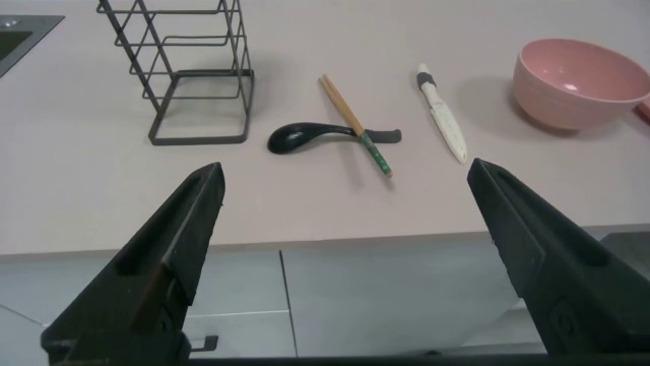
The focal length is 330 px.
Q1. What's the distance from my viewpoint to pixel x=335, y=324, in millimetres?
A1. 583 millimetres.

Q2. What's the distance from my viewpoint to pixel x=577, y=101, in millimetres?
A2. 370 millimetres.

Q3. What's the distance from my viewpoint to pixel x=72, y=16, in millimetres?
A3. 608 millimetres.

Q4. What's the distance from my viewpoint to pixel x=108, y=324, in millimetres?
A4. 65 millimetres.

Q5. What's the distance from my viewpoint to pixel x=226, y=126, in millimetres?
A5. 411 millimetres.

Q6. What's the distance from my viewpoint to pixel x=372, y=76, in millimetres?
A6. 511 millimetres.

